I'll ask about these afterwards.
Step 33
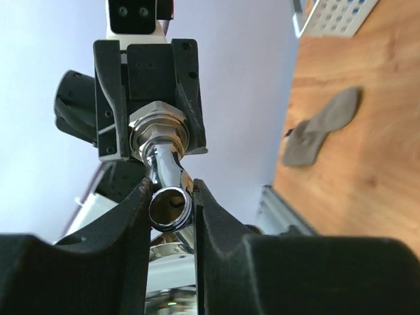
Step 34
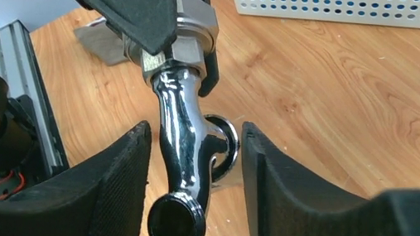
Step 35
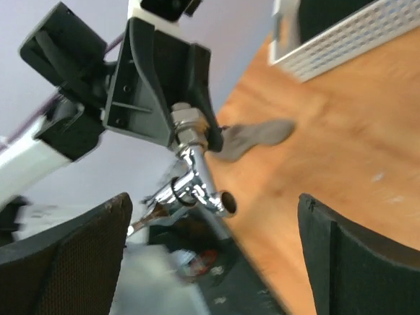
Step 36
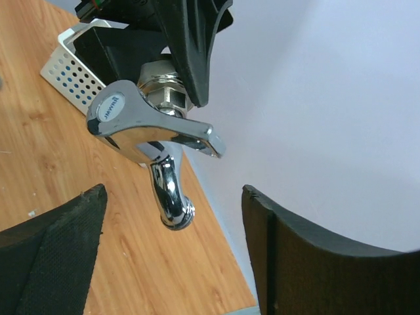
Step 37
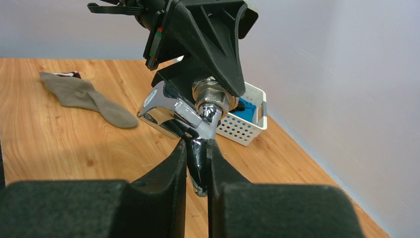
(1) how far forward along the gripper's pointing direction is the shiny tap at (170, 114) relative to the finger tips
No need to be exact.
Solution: 6 mm
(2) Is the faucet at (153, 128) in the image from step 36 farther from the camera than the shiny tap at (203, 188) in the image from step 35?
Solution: no
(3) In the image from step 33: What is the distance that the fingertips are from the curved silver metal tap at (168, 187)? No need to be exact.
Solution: 15 mm
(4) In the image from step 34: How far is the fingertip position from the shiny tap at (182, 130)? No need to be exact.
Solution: 22 mm
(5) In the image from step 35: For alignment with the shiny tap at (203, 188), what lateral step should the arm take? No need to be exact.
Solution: left 11 mm
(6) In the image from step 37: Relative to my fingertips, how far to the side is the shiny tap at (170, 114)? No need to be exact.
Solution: left 17 mm
